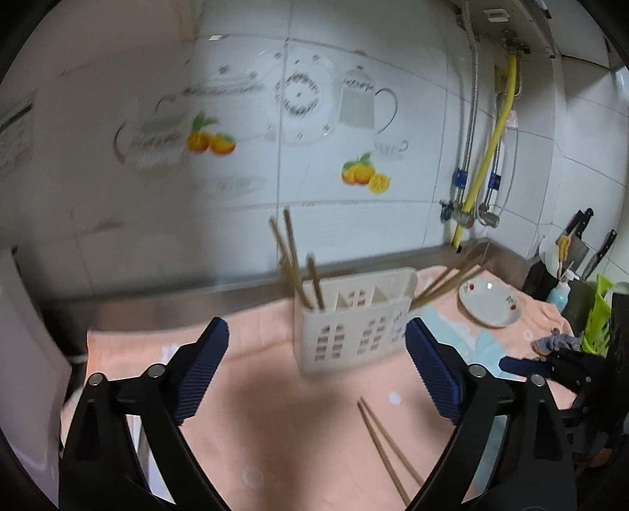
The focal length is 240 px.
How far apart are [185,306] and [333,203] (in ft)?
0.913

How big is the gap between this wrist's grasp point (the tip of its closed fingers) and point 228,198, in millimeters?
240

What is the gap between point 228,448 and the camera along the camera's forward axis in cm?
21.1

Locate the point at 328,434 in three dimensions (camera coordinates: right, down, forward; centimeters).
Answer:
(1.5, 23.1, 24.7)

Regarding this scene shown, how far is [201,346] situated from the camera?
0.086m

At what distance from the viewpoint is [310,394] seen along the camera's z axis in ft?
0.997

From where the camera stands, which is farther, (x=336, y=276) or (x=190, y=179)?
(x=336, y=276)

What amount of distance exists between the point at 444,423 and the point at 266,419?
0.825 feet

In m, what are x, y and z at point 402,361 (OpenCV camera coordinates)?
(0.147, 0.182, 0.367)

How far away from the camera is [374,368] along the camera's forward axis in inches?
13.90

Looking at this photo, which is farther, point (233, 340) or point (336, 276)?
point (336, 276)

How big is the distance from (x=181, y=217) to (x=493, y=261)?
79.6cm

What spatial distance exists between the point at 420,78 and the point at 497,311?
54.2cm

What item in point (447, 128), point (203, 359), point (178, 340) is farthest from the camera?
point (447, 128)

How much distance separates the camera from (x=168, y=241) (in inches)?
11.66

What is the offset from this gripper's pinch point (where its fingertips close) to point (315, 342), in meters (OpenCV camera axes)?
(-0.001, 0.077, 0.161)

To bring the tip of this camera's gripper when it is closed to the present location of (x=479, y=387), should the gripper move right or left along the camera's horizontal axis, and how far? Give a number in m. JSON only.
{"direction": "right", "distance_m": 0.054}

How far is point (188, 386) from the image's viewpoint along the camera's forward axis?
7.0 centimetres

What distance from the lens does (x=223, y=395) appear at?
281 mm

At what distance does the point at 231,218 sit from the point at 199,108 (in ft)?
0.522

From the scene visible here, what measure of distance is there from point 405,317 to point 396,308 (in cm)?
3.8

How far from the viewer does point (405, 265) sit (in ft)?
1.569

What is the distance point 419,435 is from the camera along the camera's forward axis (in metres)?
0.239

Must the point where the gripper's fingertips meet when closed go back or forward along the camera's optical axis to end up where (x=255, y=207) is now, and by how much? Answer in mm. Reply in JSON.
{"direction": "forward", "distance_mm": 199}

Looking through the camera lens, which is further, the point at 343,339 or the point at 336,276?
the point at 336,276

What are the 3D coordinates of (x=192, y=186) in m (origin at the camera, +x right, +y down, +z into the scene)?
(-0.163, -0.089, 0.278)

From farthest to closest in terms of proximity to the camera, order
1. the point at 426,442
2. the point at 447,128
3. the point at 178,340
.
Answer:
the point at 447,128 > the point at 178,340 > the point at 426,442
